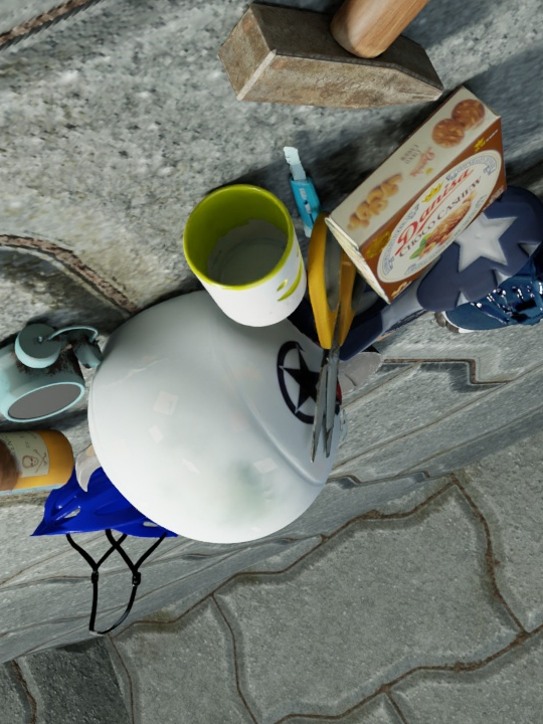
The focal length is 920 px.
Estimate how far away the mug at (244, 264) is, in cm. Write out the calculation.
Opposite edges: (246, 184), (247, 326)
Physical size across the line of sight ≈ 11.1 cm
Apparent size = √((247 − 246)² + (326 − 184)²) = 142 px
Distance from the camera = focal length × physical size ÷ apparent size = 920 × 11.1 ÷ 142 = 71.9 cm
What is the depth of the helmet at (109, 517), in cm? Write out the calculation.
Opposite edges: (44, 506), (137, 590)
Physical size across the line of sight ≈ 16.5 cm
Apparent size = √((137 − 44)² + (590 − 506)²) = 125 px
Distance from the camera = focal length × physical size ÷ apparent size = 920 × 16.5 ÷ 125 = 121.4 cm
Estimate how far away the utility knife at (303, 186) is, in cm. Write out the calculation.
Opposite edges: (284, 146), (311, 233)
Physical size across the line of sight ≈ 7.2 cm
Apparent size = √((311 − 284)² + (233 − 146)²) = 91 px
Distance from the camera = focal length × physical size ÷ apparent size = 920 × 7.2 ÷ 91 = 72.8 cm
